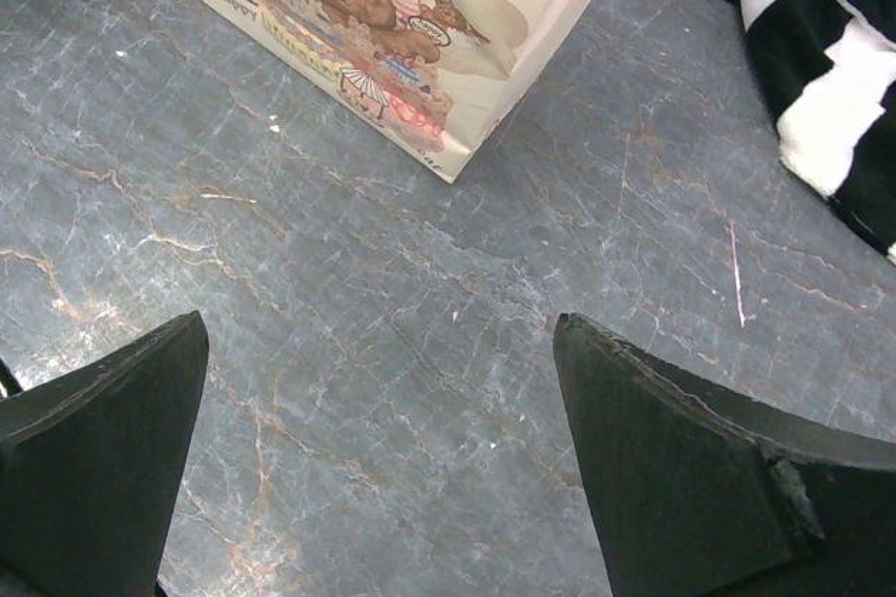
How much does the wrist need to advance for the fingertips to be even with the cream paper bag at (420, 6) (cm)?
14.7 centimetres

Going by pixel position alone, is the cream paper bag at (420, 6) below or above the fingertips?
above

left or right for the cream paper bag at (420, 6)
right

